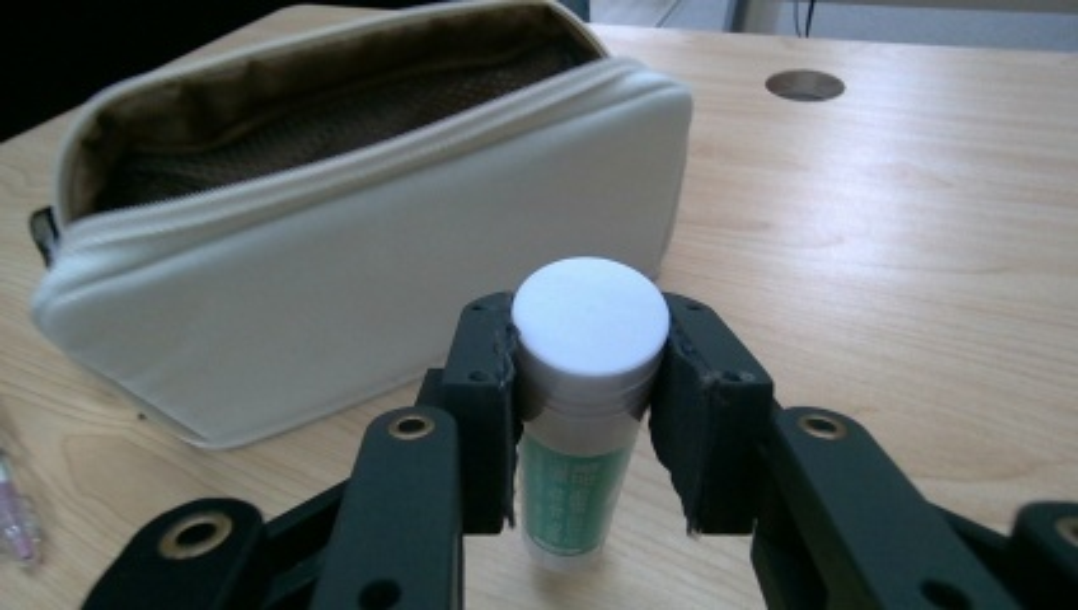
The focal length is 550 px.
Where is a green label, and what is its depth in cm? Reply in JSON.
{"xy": [570, 481], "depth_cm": 10.8}
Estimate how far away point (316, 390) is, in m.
0.196
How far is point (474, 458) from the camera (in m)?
0.078
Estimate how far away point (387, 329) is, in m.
0.187
